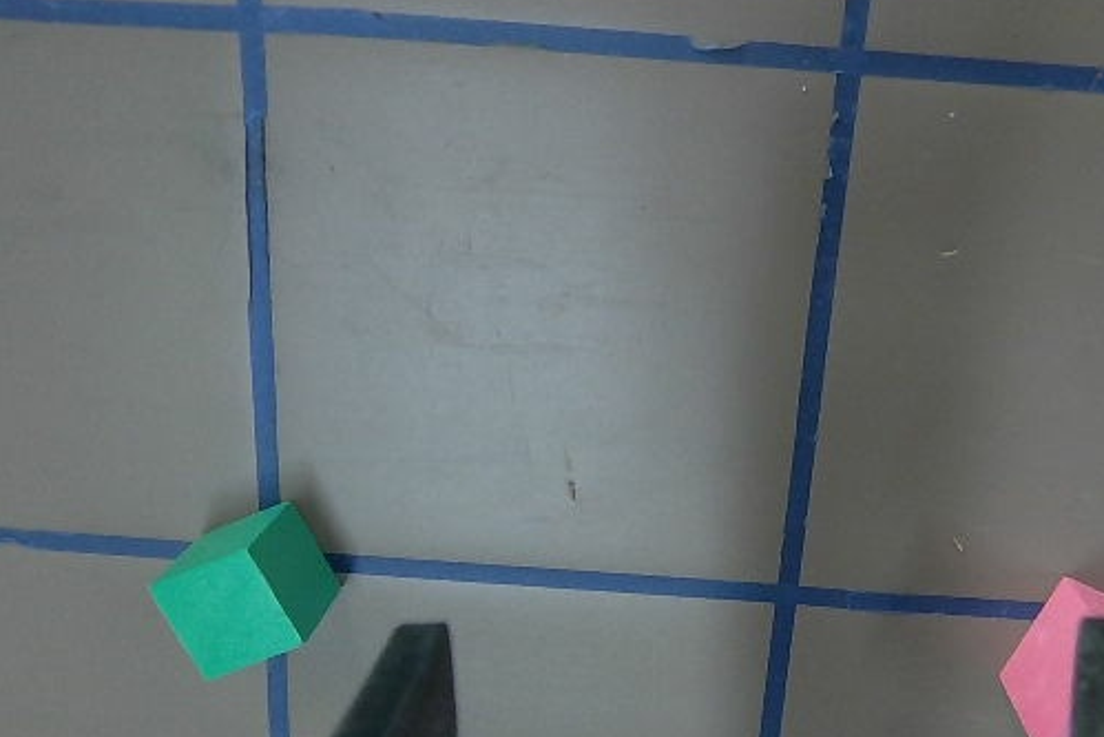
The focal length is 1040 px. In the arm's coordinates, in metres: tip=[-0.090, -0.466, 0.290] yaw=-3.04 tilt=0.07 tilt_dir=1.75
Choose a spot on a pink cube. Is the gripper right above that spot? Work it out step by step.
Pink cube: pixel (1036, 678)
Spot straight below the gripper: (726, 292)
Gap right in the picture ≈ 0.135 m
Gap up in the picture ≈ -0.170 m
Picture right, in the arm's axes = (cos(yaw), sin(yaw)) = (cos(-3.04), sin(-3.04)) = (-0.995, -0.101)
Picture up, in the arm's axes = (-sin(yaw), cos(yaw)) = (0.101, -0.995)
Move = gap right × picture right + gap up × picture up = 0.135 × (-0.995, -0.101) + (-0.170) × (0.101, -0.995) = (-0.151, 0.156) m
New position = tip + move = (-0.090, -0.466) + (-0.151, 0.156) = (-0.241, -0.310) m
Distance to move = √((-0.151)² + 0.156²) = 0.217 m
Lined up (within 0.02 m)? 0.217 ≥ 0.02, so no
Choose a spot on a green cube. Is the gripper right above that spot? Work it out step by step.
Green cube: pixel (244, 596)
Spot straight below the gripper: (726, 292)
Gap right in the picture ≈ -0.201 m
Gap up in the picture ≈ -0.116 m
Picture right, in the arm's axes = (cos(yaw), sin(yaw)) = (cos(-3.04), sin(-3.04)) = (-0.995, -0.101)
Picture up, in the arm's axes = (-sin(yaw), cos(yaw)) = (0.101, -0.995)
Move = gap right × picture right + gap up × picture up = -0.201 × (-0.995, -0.101) + (-0.116) × (0.101, -0.995) = (0.188, 0.136) m
New position = tip + move = (-0.090, -0.466) + (0.188, 0.136) = (0.098, -0.330) m
Distance to move = √(0.188² + 0.136²) = 0.232 m
Lined up (within 0.02 m)? 0.232 ≥ 0.02, so no
